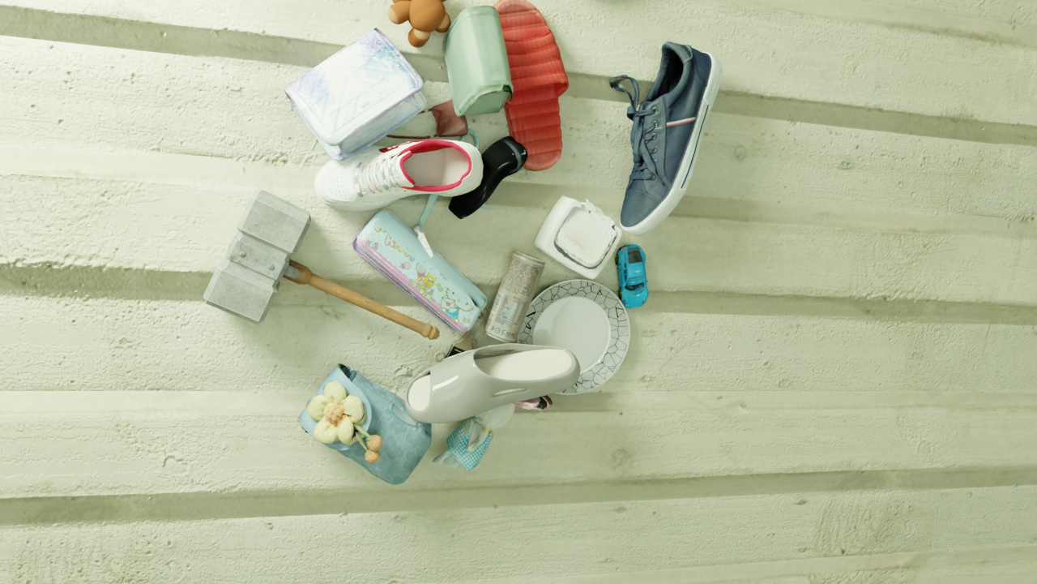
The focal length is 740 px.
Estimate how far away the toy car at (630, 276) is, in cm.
118.9
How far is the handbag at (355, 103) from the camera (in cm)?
100.7
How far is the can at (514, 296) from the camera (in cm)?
113.3
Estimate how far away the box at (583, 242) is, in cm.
112.4
